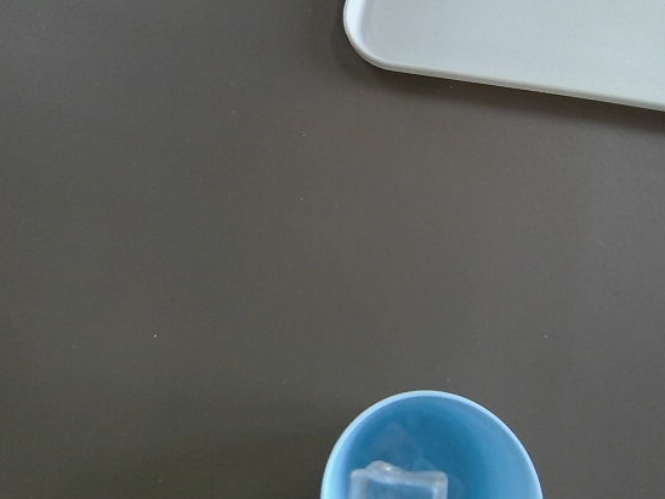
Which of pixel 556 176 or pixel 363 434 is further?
pixel 556 176

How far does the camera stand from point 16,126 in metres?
0.343

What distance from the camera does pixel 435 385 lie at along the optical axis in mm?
289

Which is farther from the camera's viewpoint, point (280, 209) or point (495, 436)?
point (280, 209)

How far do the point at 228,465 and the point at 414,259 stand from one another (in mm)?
143

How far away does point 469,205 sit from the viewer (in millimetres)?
309

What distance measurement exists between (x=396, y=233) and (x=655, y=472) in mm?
173

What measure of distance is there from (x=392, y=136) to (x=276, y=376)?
0.489ft

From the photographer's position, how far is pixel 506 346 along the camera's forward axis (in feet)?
0.952

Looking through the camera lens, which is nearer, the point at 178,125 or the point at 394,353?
the point at 394,353

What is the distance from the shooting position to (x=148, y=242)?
1.047 ft

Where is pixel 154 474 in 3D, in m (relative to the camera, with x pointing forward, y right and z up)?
(0.289, -0.090, -0.113)

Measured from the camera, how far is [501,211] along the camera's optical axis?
307 mm

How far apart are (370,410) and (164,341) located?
0.457 feet

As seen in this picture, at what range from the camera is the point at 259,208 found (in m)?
0.319

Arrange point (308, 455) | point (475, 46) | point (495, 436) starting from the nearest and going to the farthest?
point (495, 436) < point (308, 455) < point (475, 46)

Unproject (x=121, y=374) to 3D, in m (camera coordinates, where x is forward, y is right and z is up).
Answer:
(0.302, -0.112, -0.066)

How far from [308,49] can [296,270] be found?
0.452 ft

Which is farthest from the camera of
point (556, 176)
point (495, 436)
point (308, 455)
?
point (556, 176)

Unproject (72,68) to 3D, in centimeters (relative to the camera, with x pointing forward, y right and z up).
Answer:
(35.0, -16.2, 11.3)

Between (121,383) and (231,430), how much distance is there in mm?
64

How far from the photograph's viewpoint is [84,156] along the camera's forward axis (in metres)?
0.335

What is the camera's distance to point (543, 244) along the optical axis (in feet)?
0.988
